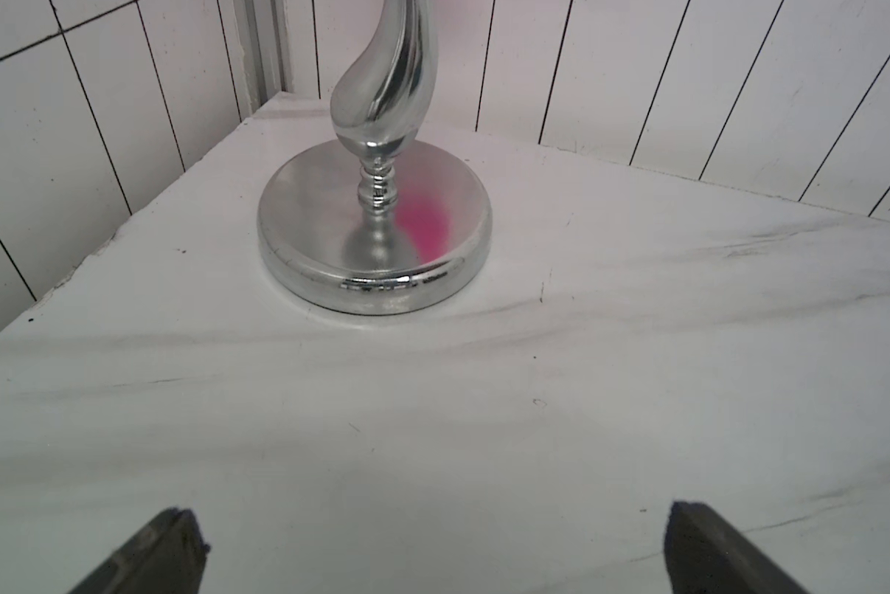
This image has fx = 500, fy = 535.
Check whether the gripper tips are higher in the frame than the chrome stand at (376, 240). no
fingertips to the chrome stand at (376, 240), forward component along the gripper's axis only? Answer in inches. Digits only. 7
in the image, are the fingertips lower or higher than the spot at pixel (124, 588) higher
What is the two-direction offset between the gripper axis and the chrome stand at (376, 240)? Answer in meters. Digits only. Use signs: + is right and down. [-0.02, 0.04]
